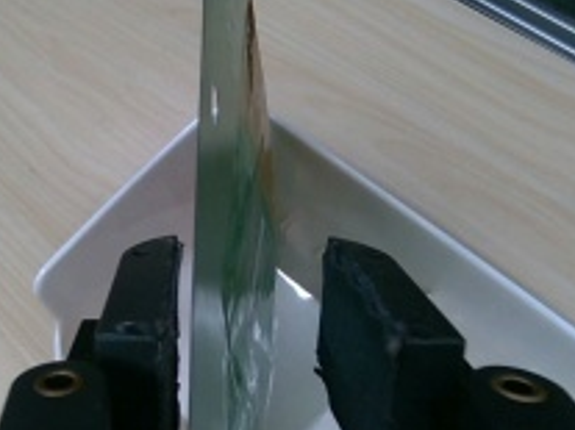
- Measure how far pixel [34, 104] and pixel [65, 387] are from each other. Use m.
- 0.345 m.
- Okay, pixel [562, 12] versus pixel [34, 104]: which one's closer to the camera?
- Pixel [34, 104].
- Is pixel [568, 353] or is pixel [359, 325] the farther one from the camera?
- Pixel [568, 353].
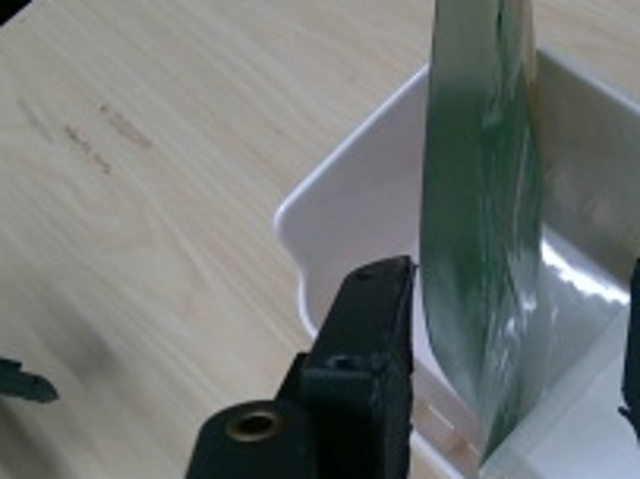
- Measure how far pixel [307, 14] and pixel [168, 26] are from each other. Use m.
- 0.092 m.
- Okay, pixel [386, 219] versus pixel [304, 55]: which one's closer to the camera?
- Pixel [386, 219].
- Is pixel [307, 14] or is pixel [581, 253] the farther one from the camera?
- Pixel [307, 14].
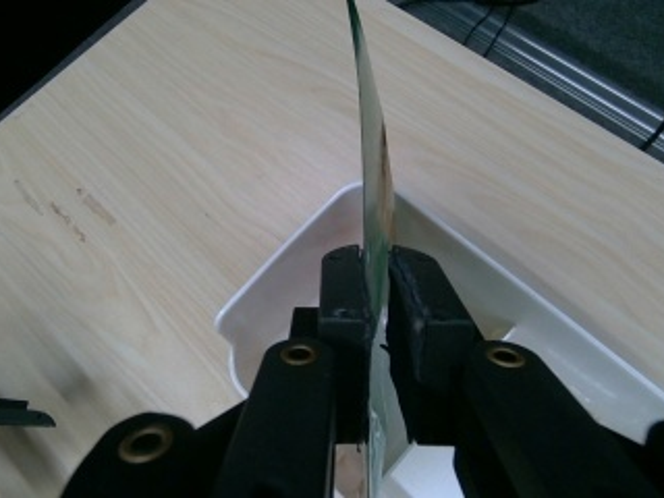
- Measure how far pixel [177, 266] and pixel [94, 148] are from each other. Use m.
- 0.140 m.
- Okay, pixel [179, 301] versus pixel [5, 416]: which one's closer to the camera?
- Pixel [5, 416].
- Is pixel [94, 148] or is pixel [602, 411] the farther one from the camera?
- Pixel [94, 148].
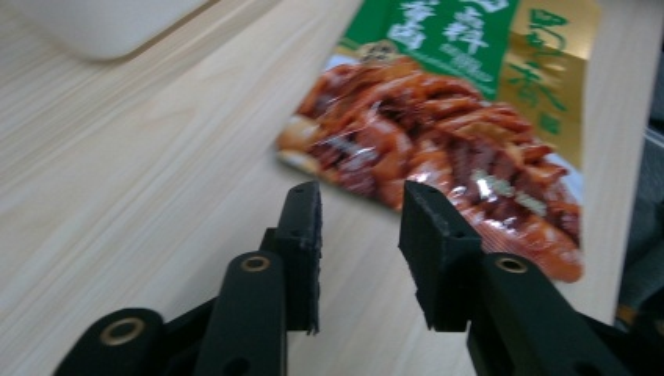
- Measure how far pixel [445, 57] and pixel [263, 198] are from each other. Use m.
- 0.145 m.
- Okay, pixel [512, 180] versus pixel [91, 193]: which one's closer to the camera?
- Pixel [91, 193].
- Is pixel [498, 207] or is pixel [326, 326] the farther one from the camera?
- Pixel [498, 207].
